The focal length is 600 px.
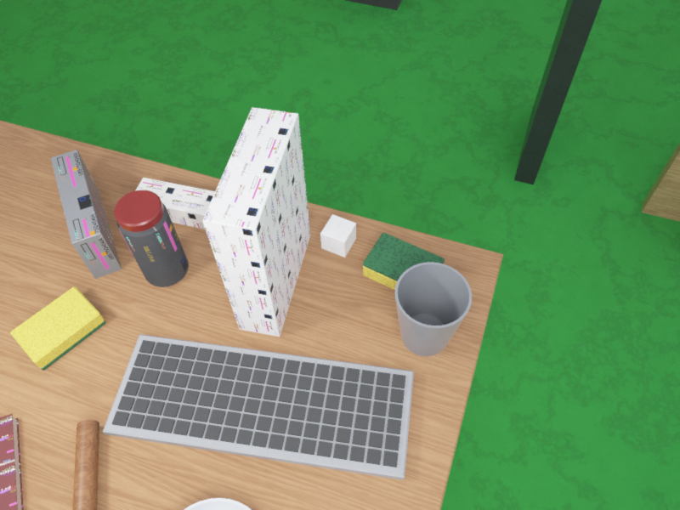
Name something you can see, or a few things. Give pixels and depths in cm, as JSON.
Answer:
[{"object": "box", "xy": [261, 220], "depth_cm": 61.3}, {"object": "jar", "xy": [151, 237], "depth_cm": 74.3}]

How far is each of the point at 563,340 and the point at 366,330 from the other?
3.403 feet

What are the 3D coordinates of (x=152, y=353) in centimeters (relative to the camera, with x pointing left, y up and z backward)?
(23.9, -12.5, -76.7)

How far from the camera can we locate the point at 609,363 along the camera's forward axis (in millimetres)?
1605

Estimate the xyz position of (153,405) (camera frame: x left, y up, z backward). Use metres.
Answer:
(0.225, -0.182, -0.724)

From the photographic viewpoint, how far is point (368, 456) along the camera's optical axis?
2.249 ft

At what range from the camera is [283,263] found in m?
0.743

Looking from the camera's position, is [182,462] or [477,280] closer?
[182,462]

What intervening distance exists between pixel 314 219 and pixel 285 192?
8.37 inches

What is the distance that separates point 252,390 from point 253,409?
0.024 metres

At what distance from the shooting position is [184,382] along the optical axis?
2.430 ft

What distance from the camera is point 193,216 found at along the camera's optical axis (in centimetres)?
87.4

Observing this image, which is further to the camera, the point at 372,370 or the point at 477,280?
the point at 477,280

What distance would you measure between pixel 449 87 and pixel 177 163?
3.374 feet

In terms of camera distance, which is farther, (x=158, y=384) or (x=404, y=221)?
(x=404, y=221)

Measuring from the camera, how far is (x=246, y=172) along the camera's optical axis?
0.640 meters

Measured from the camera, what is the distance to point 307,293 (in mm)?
829

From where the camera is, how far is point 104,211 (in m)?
0.911
